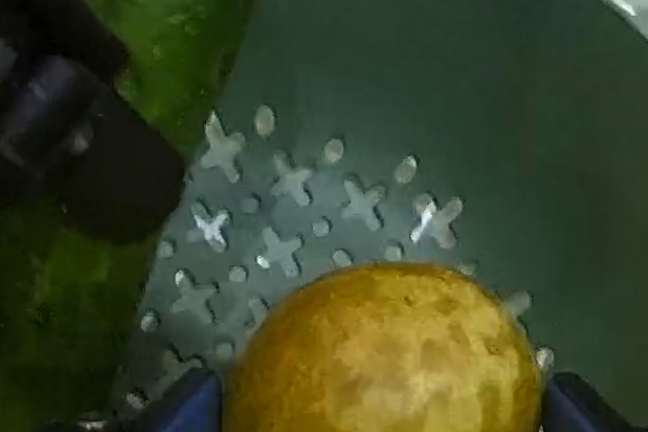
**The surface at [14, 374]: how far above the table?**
49 millimetres

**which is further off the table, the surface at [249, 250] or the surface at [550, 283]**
the surface at [550, 283]

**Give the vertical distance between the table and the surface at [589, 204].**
42 millimetres

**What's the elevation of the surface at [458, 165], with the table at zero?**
23 millimetres

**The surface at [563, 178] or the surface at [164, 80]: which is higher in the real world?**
the surface at [164, 80]

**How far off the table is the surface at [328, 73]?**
33 millimetres

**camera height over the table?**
198 millimetres

